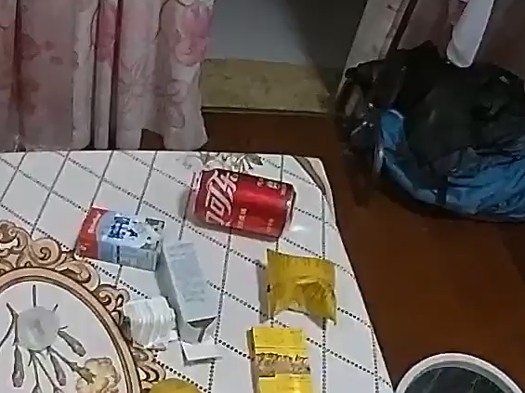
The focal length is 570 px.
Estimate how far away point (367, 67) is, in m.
1.434
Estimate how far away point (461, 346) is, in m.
1.217
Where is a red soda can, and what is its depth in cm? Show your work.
Pixel: (234, 202)
Endpoints: (190, 192), (291, 212)
Span in the image = √((291 − 190)² + (212 − 192)²) = 103 px
Physical span ≈ 11.6 cm
Depth = focal length × physical span / span in the image = 570 × 11.6 / 103 = 64.2 cm
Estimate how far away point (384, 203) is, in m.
1.456
